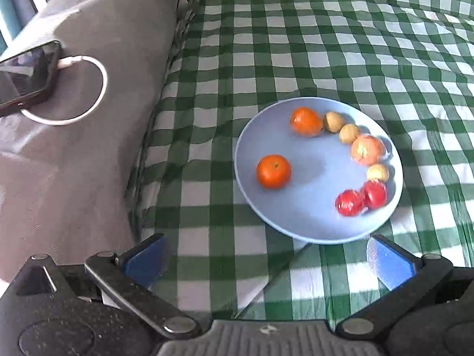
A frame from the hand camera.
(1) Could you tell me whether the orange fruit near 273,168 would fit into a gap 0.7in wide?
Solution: No
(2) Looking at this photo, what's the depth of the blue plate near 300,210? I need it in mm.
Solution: 327
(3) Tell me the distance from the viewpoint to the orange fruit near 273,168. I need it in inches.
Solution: 12.7
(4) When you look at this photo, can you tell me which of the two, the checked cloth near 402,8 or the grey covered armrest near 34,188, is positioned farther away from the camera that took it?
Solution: checked cloth
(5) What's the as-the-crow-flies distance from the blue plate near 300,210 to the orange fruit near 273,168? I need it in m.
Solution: 0.055
